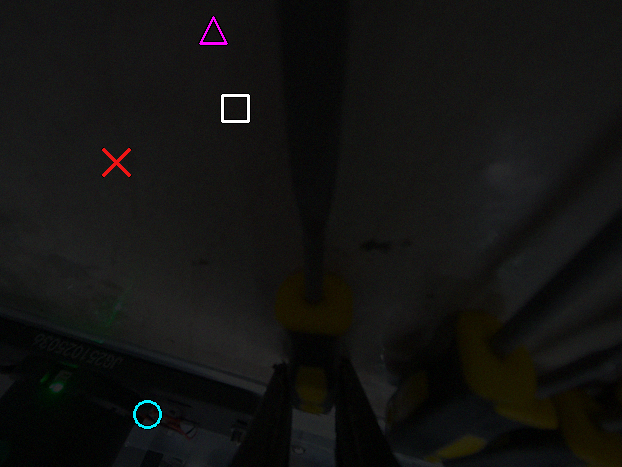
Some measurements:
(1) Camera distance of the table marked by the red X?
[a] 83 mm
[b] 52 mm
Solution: [b] 52 mm
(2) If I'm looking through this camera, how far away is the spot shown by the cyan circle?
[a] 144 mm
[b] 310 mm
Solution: [a] 144 mm
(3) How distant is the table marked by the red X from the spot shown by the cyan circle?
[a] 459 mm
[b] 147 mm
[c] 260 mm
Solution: [b] 147 mm
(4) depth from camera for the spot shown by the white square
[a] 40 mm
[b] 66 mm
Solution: [a] 40 mm
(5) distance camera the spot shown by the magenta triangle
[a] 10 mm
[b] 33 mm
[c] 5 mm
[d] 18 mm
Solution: [b] 33 mm
